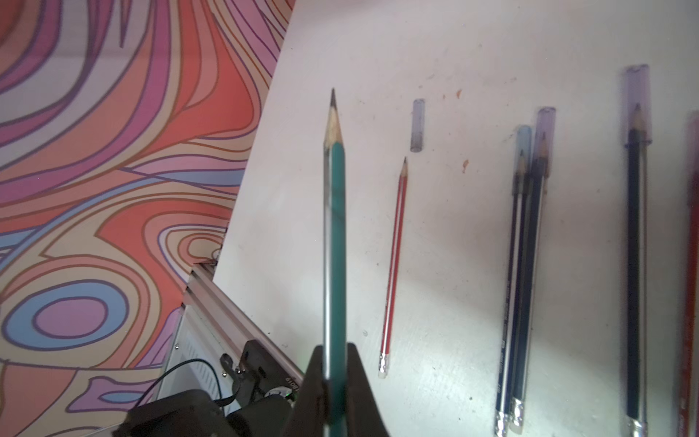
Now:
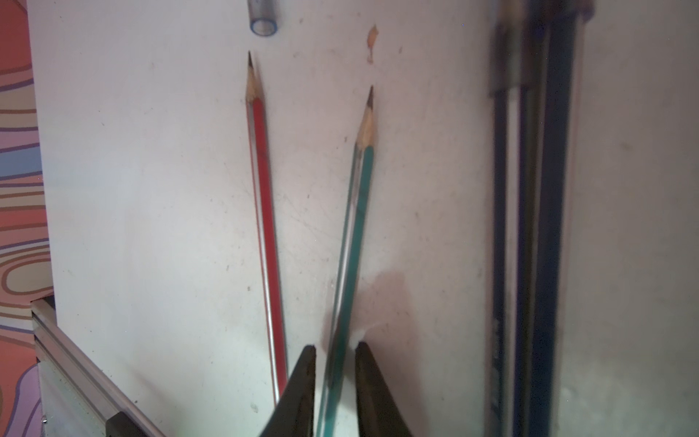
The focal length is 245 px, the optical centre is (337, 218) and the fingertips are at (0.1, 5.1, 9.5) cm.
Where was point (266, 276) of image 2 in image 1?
[392, 258]
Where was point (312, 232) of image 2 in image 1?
[422, 239]
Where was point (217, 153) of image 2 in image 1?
[374, 195]
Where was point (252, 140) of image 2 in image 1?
[400, 193]
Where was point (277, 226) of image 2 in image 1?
[403, 234]
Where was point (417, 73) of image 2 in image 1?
[483, 181]
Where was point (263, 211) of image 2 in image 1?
[398, 226]
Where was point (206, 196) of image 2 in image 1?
[362, 215]
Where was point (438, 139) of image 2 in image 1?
[489, 207]
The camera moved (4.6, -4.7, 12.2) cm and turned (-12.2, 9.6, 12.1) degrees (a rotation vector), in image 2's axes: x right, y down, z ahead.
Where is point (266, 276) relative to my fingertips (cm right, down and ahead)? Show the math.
Match in image 1: (392, 258)
Lens distortion: small
Corrected for the turn = (392, 258) rotated by (12.2, -9.6, -12.1) degrees = (351, 198)
Shift in x = 351 - 266 = 85 px
Pixels from centre = 351 - 337 = 14 px
Depth = (focal length · move right - pixels from centre · move ahead) / shift = (245 · 4.6 - 14 · 12.2) / 85 = (1127 - 170.8) / 85 = 956.2 / 85 = 11.2 cm
Right of the camera ≈ -3.3 cm
Down from the camera ≈ 2.5 cm
Offset = (right, down, depth) - fingertips = (-3.3, 2.5, 11.2) - (0.1, 5.1, 9.5) = (-3.4, -2.6, 1.7) cm
Is that point where the fingertips would close? no
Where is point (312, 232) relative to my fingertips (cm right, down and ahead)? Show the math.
Match in image 1: (422, 239)
Lens distortion: small
Corrected for the turn = (422, 239) rotated by (12.2, -9.6, -12.1) degrees = (376, 174)
Shift in x = 376 - 312 = 64 px
Pixels from centre = 376 - 337 = 39 px
Depth = (focal length · move right - pixels from centre · move ahead) / shift = (245 · 4.6 - 39 · 12.2) / 64 = (1127 - 475.8) / 64 = 651.2 / 64 = 10.2 cm
Right of the camera = (x - centre x) · depth / focal length = (312 - 337) · 10.2 / 245 = -1.0 cm
Down from the camera = (y - centre y) · depth / focal length = (232 - 218) · 10.2 / 245 = 0.6 cm
Offset = (right, down, depth) - fingertips = (-1.0, 0.6, 10.2) - (0.1, 5.1, 9.5) = (-1.1, -4.5, 0.7) cm
Is that point where the fingertips would close? no
